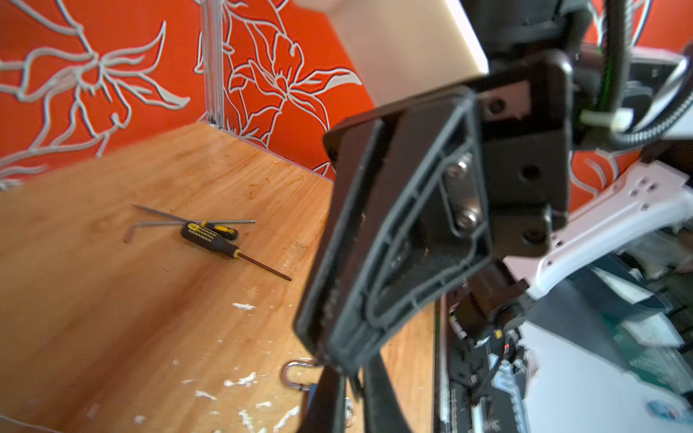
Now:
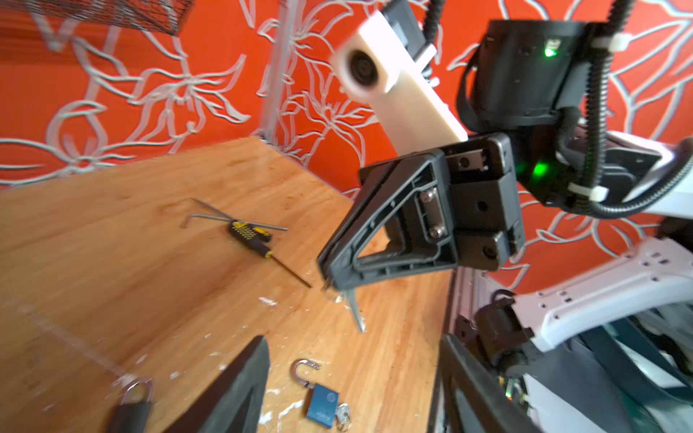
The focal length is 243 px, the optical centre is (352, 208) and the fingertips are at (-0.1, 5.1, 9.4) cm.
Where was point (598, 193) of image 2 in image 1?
[622, 120]
